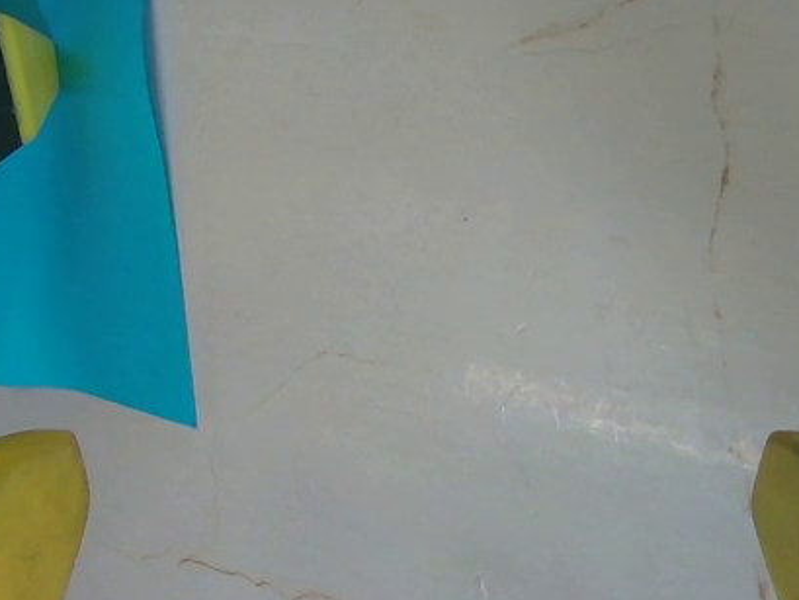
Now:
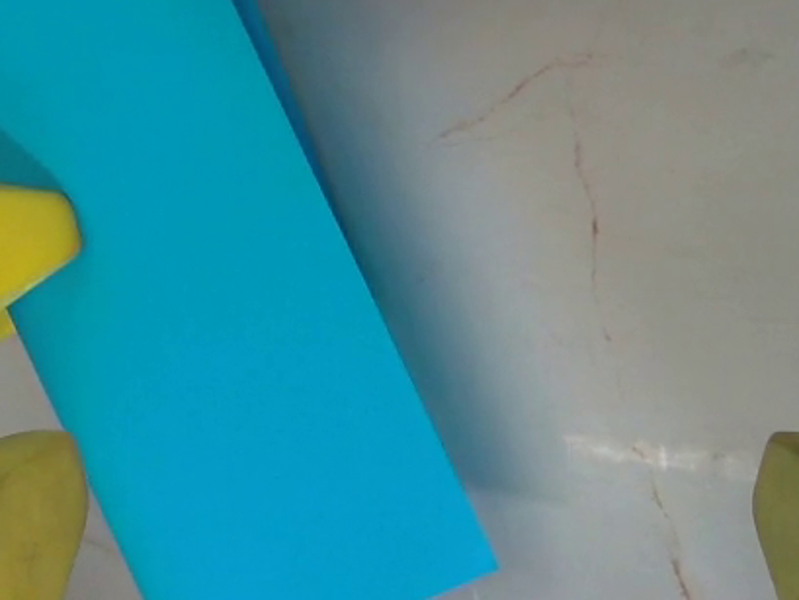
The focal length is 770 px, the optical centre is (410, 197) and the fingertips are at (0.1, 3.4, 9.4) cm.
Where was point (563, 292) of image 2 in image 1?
[665, 252]
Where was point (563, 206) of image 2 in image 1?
[685, 145]
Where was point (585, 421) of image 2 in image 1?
[669, 409]
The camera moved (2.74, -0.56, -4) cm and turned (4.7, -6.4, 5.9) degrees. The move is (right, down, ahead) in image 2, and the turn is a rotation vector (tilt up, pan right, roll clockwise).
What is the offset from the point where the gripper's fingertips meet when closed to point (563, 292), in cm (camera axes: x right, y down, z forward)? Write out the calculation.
Same point in image 1: (665, 252)
Lens distortion: small
Without the rotation = (665, 252) rotated by (-4.7, 6.4, -5.9) degrees = (775, 287)
Disparity in x = 775 - 563 = 212 px
Pixels from centre = 775 - 410 = 365 px
Depth = (focal length * move right - pixels from centre * move ahead) / disparity = (770 * 2.74 - 365 * (-4)) / 212 = (2109.8 - (-1460)) / 212 = 3569.8 / 212 = 16.8 cm
Right of the camera = (x - centre x) * depth / focal length = (563 - 410) * 16.8 / 770 = 3.3 cm
Down from the camera = (y - centre y) * depth / focal length = (292 - 197) * 16.8 / 770 = 2.1 cm
Offset = (right, down, depth) - fingertips = (3.3, 2.1, 16.8) - (0.1, 3.4, 9.4) = (3.2, -1.3, 7.4) cm
Would the fingertips close on that exact spot? no
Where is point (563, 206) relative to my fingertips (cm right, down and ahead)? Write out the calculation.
Same point in image 1: (685, 145)
Lens distortion: small
Without the rotation = (685, 145) rotated by (-4.7, 6.4, -5.9) degrees = (781, 173)
Disparity in x = 781 - 563 = 218 px
Pixels from centre = 781 - 410 = 371 px
Depth = (focal length * move right - pixels from centre * move ahead) / disparity = (770 * 2.74 - 371 * (-4)) / 218 = (2109.8 - (-1484)) / 218 = 3593.8 / 218 = 16.5 cm
Right of the camera = (x - centre x) * depth / focal length = (563 - 410) * 16.5 / 770 = 3.3 cm
Down from the camera = (y - centre y) * depth / focal length = (206 - 197) * 16.5 / 770 = 0.2 cm
Offset = (right, down, depth) - fingertips = (3.3, 0.2, 16.5) - (0.1, 3.4, 9.4) = (3.2, -3.2, 7.1) cm
Would the fingertips close on that exact spot? no
